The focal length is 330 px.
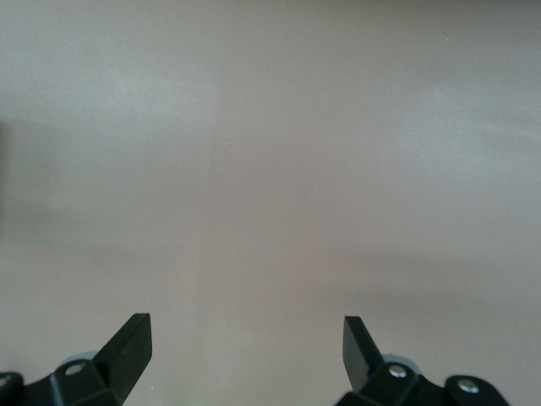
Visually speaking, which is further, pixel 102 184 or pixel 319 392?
pixel 319 392

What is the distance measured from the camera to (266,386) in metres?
0.616

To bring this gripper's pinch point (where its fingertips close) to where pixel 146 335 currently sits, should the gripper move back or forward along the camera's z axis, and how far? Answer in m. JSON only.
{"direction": "back", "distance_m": 0.021}

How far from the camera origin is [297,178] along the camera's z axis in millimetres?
566

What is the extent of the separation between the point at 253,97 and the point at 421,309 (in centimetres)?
48.1

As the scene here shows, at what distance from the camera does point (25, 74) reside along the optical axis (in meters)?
0.553

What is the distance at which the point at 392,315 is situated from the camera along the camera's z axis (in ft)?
1.946

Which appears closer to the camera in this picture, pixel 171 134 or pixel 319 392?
pixel 171 134

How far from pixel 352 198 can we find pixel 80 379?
20.18 inches

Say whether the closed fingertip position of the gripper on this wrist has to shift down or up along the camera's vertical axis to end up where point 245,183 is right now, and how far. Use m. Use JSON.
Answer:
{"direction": "up", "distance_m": 0.096}

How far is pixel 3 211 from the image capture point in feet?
1.912

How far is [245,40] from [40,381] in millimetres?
545

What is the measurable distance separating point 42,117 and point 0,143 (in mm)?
90

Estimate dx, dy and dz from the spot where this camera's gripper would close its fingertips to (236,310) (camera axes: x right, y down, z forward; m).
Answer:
(-0.056, 0.135, 0.434)

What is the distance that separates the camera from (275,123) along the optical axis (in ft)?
1.823

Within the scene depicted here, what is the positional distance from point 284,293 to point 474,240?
350 millimetres

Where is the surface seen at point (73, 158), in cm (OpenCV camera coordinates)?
(-35.0, -8.0, 56.9)

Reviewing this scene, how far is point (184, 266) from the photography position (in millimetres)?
589

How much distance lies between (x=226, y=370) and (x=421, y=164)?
515 millimetres

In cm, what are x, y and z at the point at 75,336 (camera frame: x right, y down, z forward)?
(-37.1, 24.8, 61.0)

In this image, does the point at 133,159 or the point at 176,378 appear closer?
the point at 133,159

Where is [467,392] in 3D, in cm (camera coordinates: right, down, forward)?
(5.6, 5.4, 9.3)

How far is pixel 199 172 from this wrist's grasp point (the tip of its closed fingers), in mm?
436

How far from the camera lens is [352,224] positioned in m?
0.574

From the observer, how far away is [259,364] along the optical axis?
610mm
